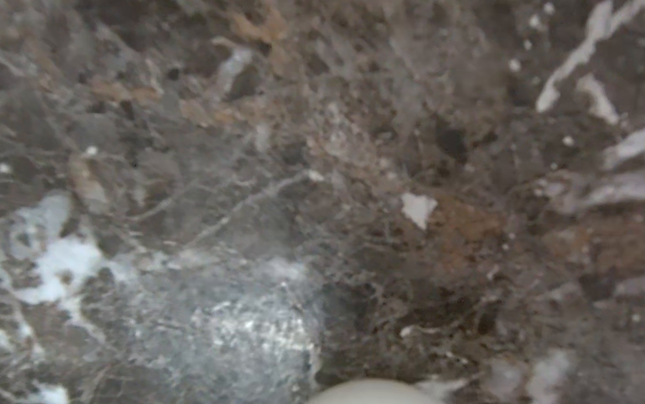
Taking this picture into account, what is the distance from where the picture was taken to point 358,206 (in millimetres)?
97

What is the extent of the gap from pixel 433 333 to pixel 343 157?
42 mm

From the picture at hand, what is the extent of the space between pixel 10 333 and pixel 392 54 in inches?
4.54

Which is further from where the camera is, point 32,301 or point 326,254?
point 32,301

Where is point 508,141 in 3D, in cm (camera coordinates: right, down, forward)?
(3.8, -1.1, 8.7)

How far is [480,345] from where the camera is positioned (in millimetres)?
93

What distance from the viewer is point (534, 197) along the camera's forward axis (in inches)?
3.43

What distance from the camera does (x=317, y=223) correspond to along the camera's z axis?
0.10m

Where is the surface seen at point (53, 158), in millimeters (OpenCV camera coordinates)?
(-60, -8, 114)

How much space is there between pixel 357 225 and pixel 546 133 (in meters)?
0.04

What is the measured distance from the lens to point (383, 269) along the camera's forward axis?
3.80 inches

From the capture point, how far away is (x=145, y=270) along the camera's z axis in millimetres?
111

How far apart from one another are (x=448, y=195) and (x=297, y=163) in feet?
0.11

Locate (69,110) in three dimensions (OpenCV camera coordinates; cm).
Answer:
(-5.5, -1.8, 11.1)

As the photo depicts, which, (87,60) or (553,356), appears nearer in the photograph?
(553,356)

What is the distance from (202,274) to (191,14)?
52 millimetres

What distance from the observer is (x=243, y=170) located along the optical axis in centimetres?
10.2

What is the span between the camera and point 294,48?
0.318 feet

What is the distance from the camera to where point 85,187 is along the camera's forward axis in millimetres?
112
